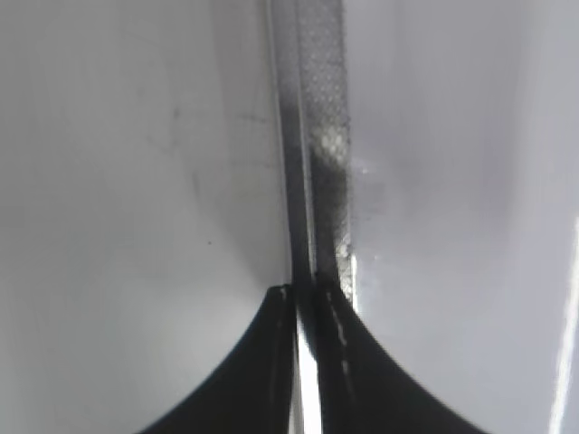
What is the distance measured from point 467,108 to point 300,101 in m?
0.042

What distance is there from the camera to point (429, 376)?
0.132 m

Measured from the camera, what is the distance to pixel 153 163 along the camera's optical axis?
0.109m

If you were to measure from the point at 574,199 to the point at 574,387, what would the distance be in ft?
0.203

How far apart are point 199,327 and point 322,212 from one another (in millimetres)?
49

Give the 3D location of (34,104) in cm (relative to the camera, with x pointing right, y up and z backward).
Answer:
(-5.9, 2.3, -10.5)

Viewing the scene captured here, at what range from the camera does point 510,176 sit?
115 mm

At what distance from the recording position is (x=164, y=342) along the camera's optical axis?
0.413 ft

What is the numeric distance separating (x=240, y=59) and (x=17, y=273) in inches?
3.20

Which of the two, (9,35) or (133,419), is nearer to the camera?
(9,35)

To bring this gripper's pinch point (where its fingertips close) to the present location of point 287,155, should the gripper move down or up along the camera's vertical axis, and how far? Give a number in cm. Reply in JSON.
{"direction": "up", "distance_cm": 4.3}

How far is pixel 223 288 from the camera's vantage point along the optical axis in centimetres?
11.8

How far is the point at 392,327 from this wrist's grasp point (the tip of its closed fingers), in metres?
0.028

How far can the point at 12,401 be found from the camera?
130 millimetres

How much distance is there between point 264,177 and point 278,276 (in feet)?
0.085

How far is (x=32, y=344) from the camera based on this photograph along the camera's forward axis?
12.4 centimetres

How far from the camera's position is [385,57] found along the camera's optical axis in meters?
0.098

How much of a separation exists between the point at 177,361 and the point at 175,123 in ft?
0.225

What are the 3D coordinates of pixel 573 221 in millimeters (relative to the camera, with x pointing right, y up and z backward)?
(76, -5, -120)

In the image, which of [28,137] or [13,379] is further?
[13,379]

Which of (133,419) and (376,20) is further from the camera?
(133,419)

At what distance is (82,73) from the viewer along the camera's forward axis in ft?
0.339

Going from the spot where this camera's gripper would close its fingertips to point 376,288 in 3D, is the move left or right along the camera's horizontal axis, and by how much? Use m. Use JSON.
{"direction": "right", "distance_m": 0.021}

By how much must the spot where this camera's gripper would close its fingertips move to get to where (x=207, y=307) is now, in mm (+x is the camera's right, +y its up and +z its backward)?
(-25, 3, -1)

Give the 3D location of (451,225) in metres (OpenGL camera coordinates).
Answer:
(0.043, -0.006, -0.118)
